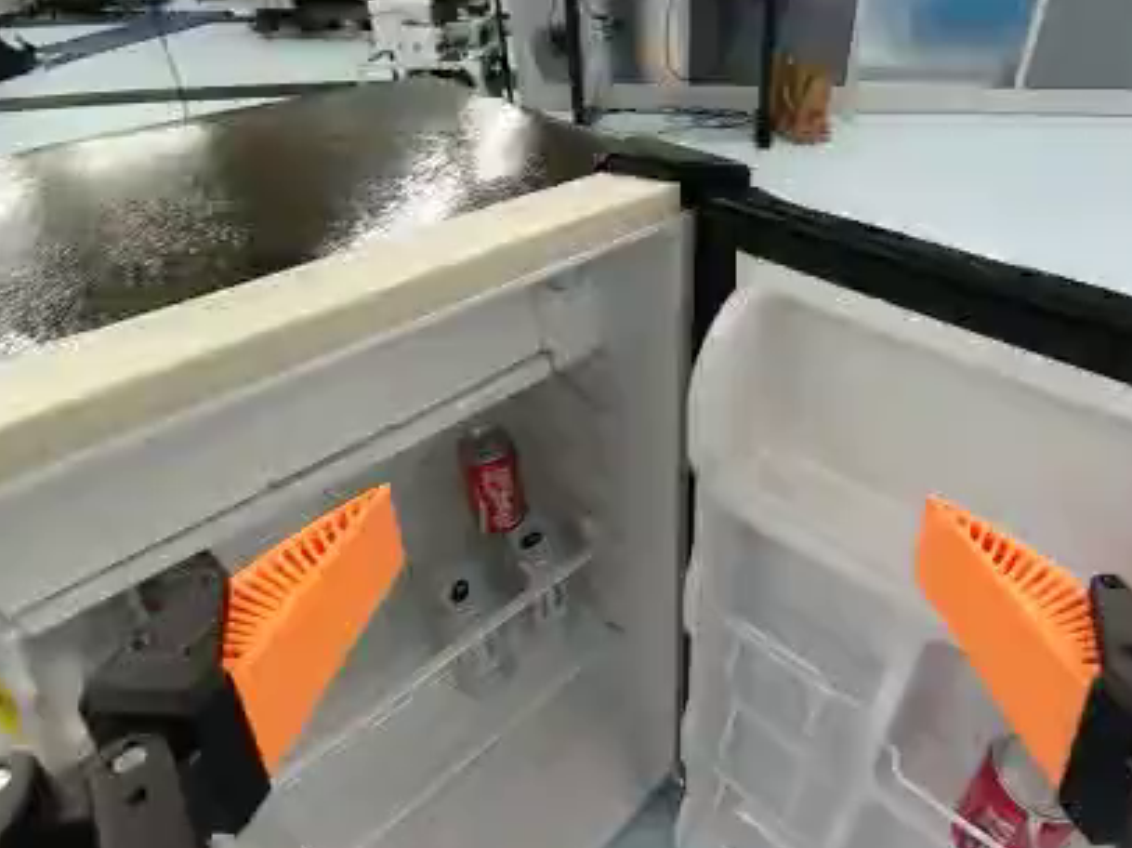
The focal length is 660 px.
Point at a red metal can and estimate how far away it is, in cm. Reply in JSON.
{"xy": [489, 458], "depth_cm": 63.7}
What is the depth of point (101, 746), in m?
0.10
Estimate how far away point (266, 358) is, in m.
0.28
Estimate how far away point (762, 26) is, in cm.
313.2
